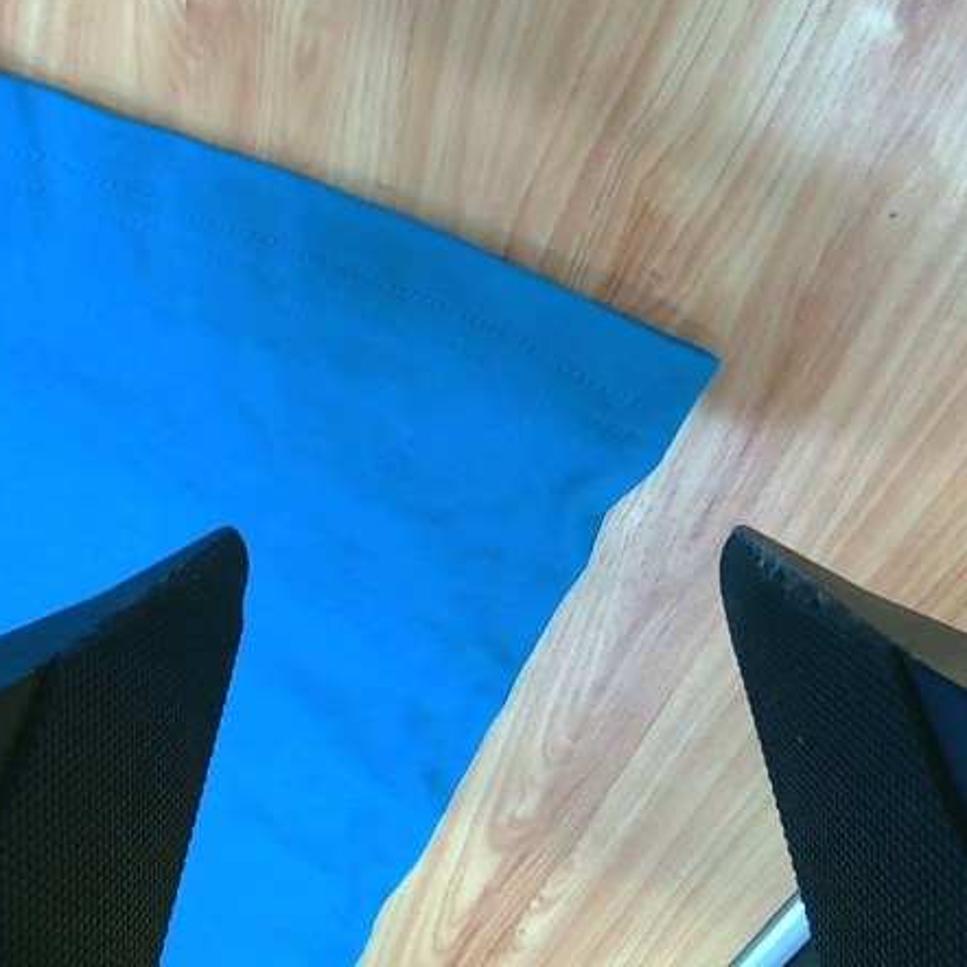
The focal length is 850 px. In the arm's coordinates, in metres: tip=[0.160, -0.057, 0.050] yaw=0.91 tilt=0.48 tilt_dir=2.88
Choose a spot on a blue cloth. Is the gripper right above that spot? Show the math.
Blue cloth: pixel (99, 338)
Spot straight below the gripper: (519, 465)
Gap right in the image: about -0.096 m
Gap up in the image: about 0.023 m
Image right, in the arm's axes = (cos(yaw), sin(yaw)) = (cos(0.91), sin(0.91)) = (0.614, 0.790)
Image up, in the arm's axes = (-sin(yaw), cos(yaw)) = (-0.790, 0.614)
Move = gap right * image right + gap up * image up = -0.096 * (0.614, 0.790) + 0.023 * (-0.790, 0.614) = (-0.077, -0.062) m
Target = tip + move = (0.160, -0.057) + (-0.077, -0.062) = (0.083, -0.119) m
Length of the move = sqrt((-0.077)^2 + (-0.062)^2) = 0.099 m
Lined up (within 0.02 m)? 0.099 >= 0.02, so no
